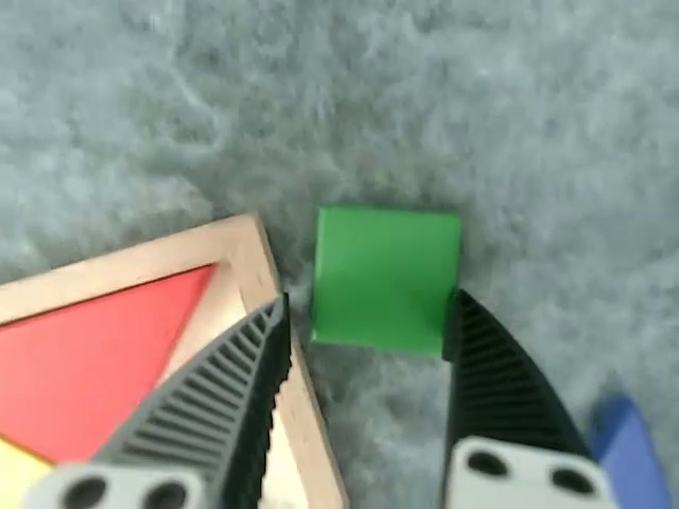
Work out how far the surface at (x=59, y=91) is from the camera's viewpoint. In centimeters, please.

roughly 12.5 centimeters

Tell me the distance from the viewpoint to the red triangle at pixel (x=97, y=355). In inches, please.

roughly 4.9 inches

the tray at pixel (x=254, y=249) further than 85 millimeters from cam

yep

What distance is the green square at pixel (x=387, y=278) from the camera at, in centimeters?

roughly 11.8 centimeters

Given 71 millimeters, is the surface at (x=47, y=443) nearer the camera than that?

nope

